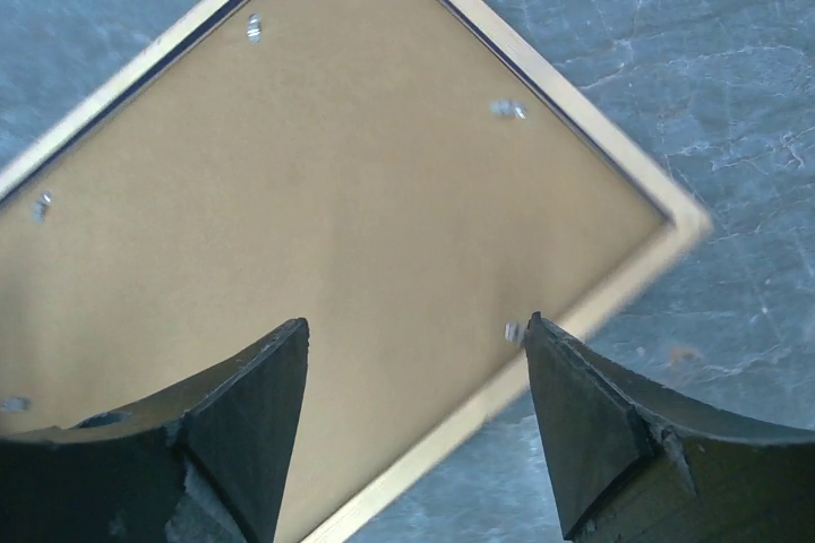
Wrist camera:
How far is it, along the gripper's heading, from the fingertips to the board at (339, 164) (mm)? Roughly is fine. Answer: I'd say 173 millimeters.
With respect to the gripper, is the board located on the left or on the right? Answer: My answer: left.
